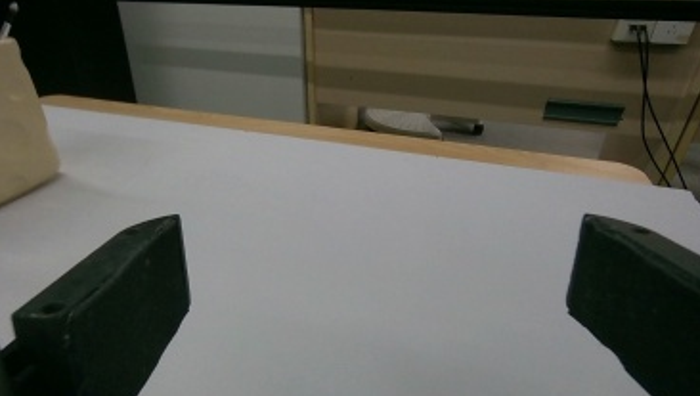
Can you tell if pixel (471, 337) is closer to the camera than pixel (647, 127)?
Yep

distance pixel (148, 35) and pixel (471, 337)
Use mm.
~1766 mm

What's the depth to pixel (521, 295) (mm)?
~226 mm

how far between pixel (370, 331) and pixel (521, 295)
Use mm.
~87 mm

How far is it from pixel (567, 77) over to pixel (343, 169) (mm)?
~1153 mm

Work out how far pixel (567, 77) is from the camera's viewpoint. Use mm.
~1252 mm

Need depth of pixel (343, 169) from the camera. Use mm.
~363 mm

